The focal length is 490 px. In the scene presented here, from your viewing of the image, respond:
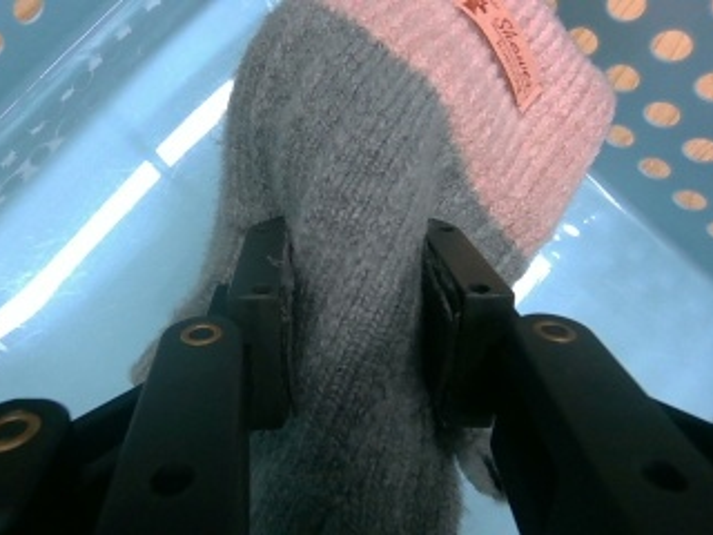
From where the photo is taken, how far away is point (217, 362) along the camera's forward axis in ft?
0.214

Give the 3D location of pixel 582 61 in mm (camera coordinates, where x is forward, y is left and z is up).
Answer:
(120, -54, 49)

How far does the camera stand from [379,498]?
85 mm

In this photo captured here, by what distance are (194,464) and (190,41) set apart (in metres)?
0.149

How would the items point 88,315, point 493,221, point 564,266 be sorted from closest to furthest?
point 493,221 → point 88,315 → point 564,266

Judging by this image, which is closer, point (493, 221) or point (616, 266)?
point (493, 221)

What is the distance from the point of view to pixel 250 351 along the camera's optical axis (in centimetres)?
7.6

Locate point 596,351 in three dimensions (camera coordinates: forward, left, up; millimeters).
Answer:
(71, -34, -12)

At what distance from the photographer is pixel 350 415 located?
0.085 meters

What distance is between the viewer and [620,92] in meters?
0.139

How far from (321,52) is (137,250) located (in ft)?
0.288

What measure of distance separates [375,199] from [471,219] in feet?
0.100

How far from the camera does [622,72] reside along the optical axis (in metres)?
0.131

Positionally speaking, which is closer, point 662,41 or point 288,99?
point 288,99

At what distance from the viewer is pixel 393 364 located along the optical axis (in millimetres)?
88

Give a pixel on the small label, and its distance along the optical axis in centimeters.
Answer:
[506, 54], 10.8 centimeters

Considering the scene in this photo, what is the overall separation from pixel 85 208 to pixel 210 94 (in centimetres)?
5.4

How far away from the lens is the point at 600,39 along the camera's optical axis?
0.403 ft
